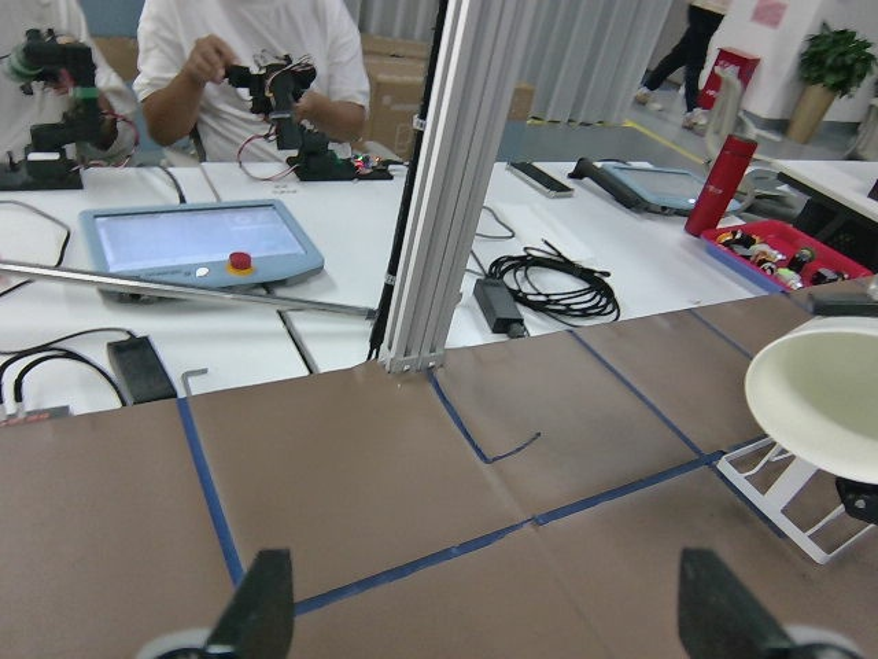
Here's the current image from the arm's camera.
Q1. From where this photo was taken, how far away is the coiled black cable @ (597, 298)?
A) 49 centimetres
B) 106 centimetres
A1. B) 106 centimetres

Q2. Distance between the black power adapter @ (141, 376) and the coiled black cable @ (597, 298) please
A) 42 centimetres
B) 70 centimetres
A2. B) 70 centimetres

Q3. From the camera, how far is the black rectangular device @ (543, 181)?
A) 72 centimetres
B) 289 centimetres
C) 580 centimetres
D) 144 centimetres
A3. D) 144 centimetres

